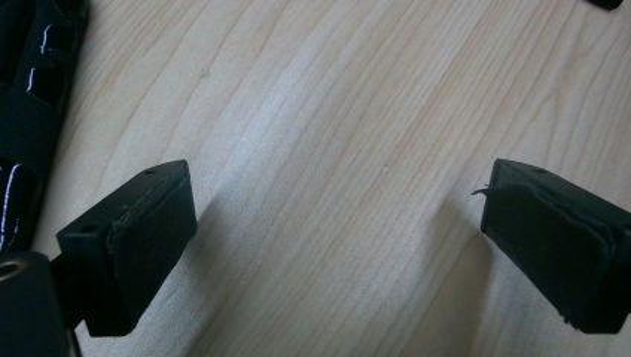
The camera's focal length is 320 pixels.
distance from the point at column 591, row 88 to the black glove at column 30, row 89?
7.9 inches or so.
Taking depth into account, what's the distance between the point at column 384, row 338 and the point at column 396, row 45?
About 4.1 inches apart.
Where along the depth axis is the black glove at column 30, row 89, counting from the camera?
Roughly 4.2 inches.
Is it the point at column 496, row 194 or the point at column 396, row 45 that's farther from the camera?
That would be the point at column 396, row 45.
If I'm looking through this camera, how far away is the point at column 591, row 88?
Somewhere near 4.8 inches.
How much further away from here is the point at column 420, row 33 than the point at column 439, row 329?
Close to 1.5 inches.
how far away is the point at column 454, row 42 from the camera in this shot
5.0 inches from the camera.
